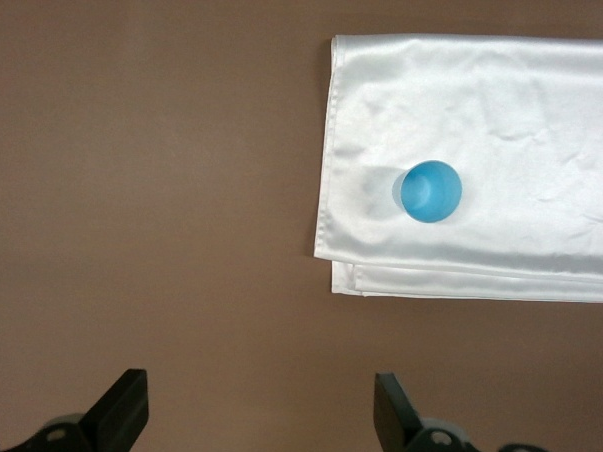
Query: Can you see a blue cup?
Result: yep
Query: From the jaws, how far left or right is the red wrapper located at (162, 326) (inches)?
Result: no red wrapper in view
